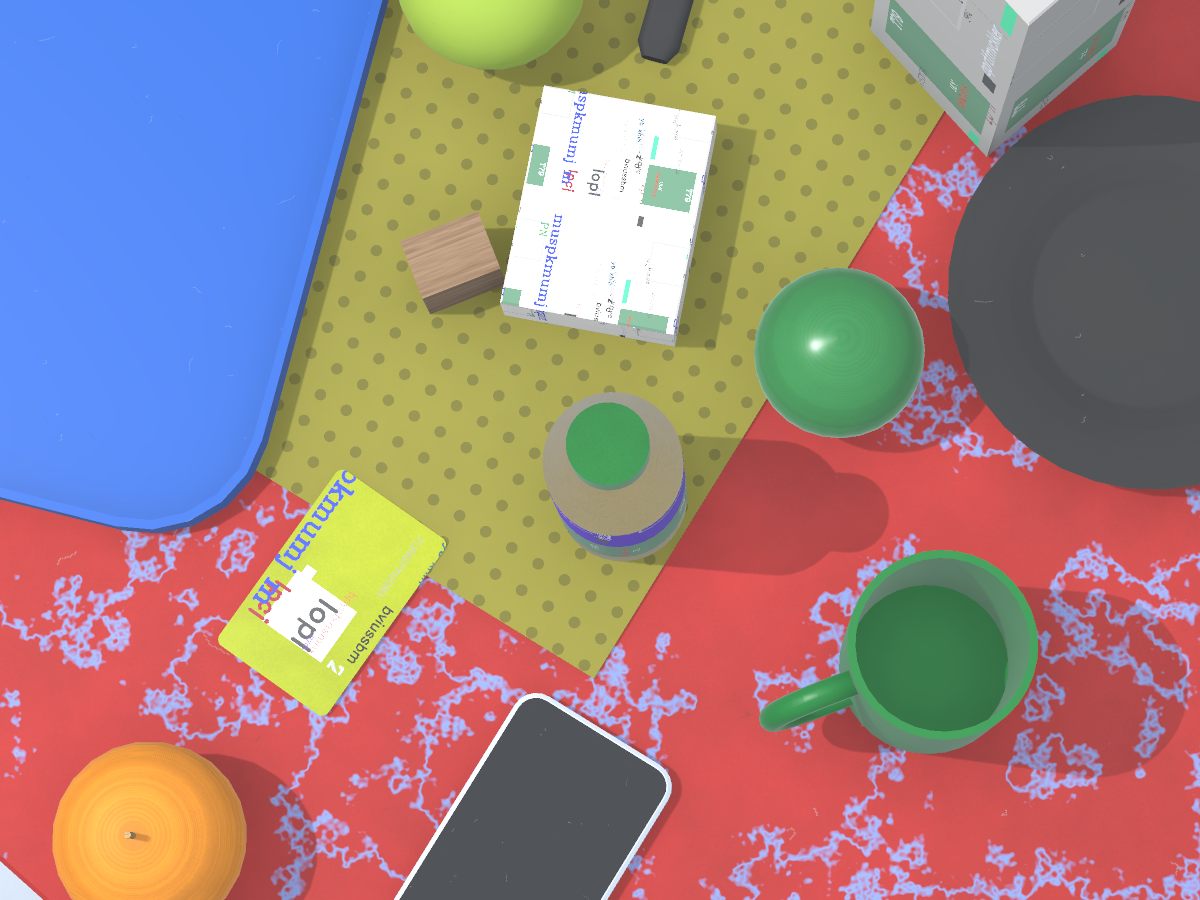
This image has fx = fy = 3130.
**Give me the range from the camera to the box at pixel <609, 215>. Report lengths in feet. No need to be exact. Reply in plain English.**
I'd say 4 ft.

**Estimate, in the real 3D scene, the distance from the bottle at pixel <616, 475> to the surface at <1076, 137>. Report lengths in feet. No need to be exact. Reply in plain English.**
Close to 1 ft.

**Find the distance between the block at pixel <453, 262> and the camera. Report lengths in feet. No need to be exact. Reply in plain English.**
It's roughly 4 ft from the lens.

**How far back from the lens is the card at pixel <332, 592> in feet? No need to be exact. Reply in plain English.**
The camera is 4 ft from the card at pixel <332, 592>.

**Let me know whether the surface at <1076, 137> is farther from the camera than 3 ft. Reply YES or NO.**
YES

